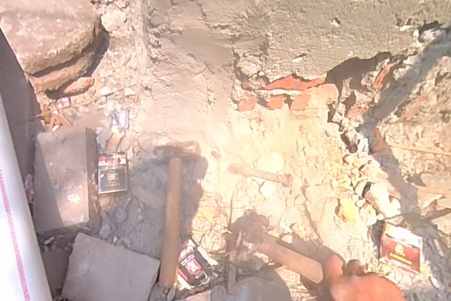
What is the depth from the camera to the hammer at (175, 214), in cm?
57.8
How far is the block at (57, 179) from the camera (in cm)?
58.4
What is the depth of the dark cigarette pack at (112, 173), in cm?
62.5
